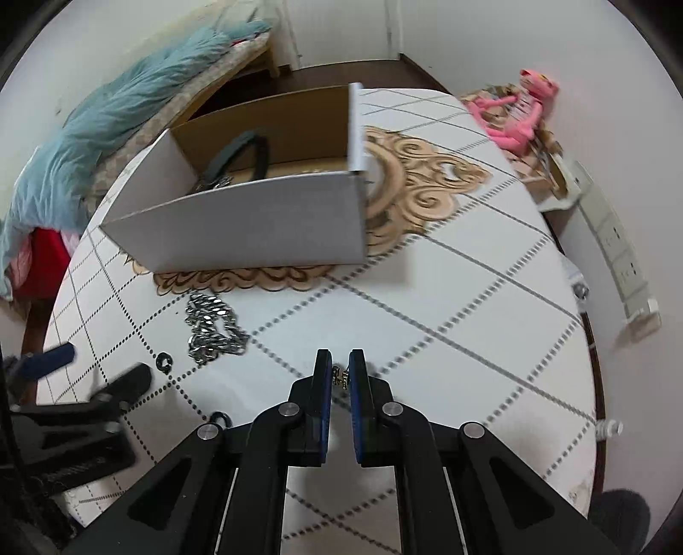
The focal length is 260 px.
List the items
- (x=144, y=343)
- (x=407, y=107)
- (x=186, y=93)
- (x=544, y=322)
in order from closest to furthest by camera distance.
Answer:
(x=544, y=322) → (x=144, y=343) → (x=407, y=107) → (x=186, y=93)

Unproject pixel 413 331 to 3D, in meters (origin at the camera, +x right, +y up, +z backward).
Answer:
(0.040, -0.022, -0.138)

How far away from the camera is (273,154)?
0.21 meters

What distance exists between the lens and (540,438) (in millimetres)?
96

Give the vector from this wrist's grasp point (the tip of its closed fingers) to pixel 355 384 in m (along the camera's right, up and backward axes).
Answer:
(0.004, 0.003, 0.040)

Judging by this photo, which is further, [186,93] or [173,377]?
[186,93]

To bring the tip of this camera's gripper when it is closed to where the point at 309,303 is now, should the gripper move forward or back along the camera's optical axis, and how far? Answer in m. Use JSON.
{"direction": "forward", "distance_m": 0.024}

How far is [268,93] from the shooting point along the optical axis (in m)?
1.42

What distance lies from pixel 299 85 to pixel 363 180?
1929mm

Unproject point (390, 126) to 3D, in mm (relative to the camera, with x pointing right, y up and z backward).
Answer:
(53, 172, -234)

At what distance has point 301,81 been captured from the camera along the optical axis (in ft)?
4.80

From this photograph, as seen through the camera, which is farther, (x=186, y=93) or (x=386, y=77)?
(x=386, y=77)

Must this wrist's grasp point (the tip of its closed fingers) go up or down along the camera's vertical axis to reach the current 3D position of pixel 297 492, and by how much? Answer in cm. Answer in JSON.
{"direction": "down", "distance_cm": 6.7}

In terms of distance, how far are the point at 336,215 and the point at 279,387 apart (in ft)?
0.31

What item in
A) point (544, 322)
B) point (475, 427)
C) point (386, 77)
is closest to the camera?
point (475, 427)

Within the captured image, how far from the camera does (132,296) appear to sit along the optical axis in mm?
176

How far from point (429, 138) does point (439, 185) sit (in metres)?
0.08

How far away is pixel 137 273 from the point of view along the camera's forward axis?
7.38 inches

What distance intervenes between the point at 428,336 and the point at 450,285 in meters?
0.04

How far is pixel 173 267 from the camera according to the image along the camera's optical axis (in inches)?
6.68

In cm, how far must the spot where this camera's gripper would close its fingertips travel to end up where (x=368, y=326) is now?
2.6

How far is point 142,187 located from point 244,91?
7.002 ft

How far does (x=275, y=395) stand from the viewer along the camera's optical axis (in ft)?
0.43

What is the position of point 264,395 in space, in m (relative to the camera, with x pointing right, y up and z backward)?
(-0.040, -0.057, -0.131)

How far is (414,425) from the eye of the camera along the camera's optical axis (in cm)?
6.5

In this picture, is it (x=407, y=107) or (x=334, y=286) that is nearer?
(x=334, y=286)

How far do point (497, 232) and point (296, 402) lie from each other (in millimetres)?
168
